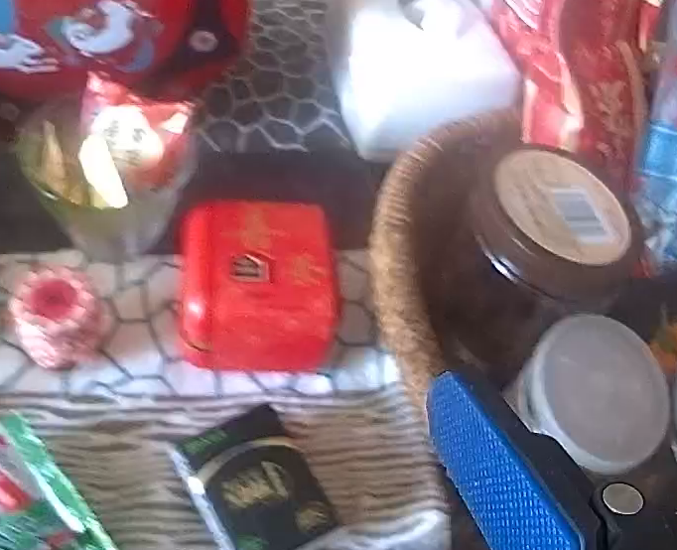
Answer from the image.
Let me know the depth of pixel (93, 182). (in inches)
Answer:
Roughly 12.0 in.
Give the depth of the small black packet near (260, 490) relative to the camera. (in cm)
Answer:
About 27.2 cm.
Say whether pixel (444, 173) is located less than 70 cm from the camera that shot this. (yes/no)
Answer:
Yes.
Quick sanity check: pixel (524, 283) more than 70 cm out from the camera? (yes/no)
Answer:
No.
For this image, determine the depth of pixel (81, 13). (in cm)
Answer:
That's 33.7 cm.
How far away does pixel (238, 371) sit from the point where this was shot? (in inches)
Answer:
Close to 13.4 in.
